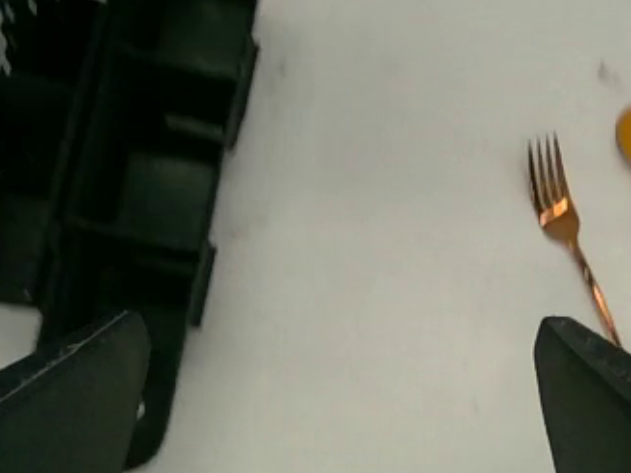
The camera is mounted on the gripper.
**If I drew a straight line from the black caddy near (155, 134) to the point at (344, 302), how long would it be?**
Approx. 12.6 centimetres.

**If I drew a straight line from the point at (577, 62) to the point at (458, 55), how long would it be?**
Approx. 7.4 centimetres.

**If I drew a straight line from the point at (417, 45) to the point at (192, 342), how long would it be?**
Approx. 20.0 centimetres.

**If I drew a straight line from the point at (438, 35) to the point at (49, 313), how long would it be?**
Approx. 25.9 centimetres.

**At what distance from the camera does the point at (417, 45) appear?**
Approx. 41.4 centimetres.

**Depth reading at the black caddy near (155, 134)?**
Approx. 37.4 centimetres.

